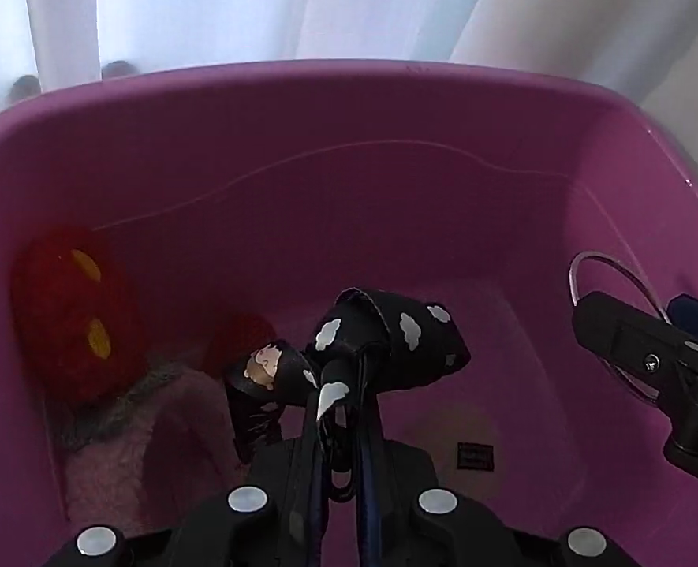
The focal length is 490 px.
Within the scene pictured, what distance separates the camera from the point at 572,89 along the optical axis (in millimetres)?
241

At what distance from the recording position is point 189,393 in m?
0.199

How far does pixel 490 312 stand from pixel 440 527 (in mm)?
325

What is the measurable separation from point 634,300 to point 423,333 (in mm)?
228

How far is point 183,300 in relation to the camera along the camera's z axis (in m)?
0.257

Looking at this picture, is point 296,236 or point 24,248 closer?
point 24,248

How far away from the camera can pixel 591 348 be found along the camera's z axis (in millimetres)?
135

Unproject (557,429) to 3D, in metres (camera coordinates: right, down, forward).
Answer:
(0.162, 0.113, 0.342)

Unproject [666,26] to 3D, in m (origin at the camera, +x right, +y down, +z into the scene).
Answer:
(0.204, -0.164, 0.229)

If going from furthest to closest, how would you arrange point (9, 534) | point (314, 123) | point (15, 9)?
1. point (15, 9)
2. point (314, 123)
3. point (9, 534)

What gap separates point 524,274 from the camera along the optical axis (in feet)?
1.216

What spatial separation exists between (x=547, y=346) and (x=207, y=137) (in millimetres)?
298

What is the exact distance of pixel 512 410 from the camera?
13.44 inches

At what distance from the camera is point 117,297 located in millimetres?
161

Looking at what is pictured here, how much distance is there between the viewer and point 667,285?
0.850 ft

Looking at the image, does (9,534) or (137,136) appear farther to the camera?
(137,136)

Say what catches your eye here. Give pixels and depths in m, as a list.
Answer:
- red strawberry-like clip [76, 318]: 0.143 m
- purple plastic tub [261, 113]: 0.186 m

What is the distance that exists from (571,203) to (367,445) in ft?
0.924
